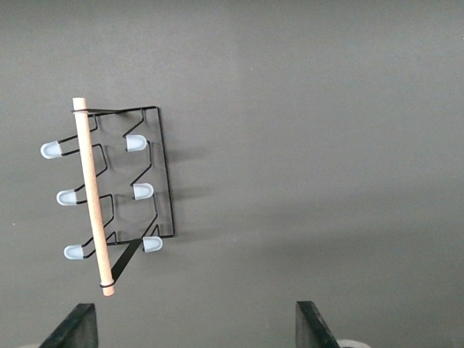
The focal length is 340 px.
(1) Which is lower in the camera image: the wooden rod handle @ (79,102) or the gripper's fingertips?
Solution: the gripper's fingertips
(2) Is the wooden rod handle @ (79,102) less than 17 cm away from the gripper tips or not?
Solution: no
